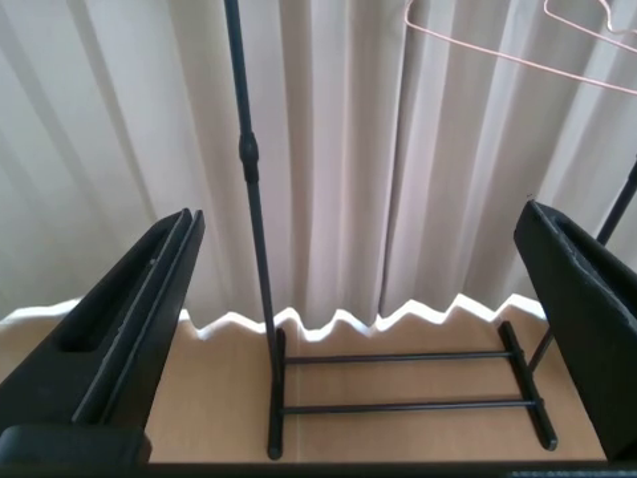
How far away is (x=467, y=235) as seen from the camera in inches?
48.55

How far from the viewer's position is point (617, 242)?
1289mm

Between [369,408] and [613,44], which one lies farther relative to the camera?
[369,408]

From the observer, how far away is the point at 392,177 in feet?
3.510

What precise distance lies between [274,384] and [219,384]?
0.183 meters

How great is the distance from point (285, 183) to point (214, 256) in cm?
34.1

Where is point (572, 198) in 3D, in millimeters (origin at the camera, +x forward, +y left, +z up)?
(1201, -710, 114)

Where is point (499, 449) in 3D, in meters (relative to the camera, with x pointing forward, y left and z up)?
(1.174, -0.493, -0.572)

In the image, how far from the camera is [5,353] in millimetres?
1439

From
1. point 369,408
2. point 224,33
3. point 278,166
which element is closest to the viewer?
point 224,33

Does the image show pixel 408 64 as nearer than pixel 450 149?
Yes

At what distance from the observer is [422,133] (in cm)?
100.0

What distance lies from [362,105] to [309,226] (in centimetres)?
34.2

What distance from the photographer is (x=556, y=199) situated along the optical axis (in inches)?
47.81

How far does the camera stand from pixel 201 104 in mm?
939

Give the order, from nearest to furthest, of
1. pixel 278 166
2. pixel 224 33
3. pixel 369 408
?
pixel 224 33, pixel 278 166, pixel 369 408

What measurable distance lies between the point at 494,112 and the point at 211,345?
3.576 feet

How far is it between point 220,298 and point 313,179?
566 millimetres

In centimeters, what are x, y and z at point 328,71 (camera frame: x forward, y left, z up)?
(90.6, -2.1, 35.0)

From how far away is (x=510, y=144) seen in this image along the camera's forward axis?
3.530ft

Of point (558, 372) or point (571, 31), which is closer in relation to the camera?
point (571, 31)

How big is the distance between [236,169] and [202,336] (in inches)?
26.87

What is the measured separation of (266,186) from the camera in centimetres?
109.2
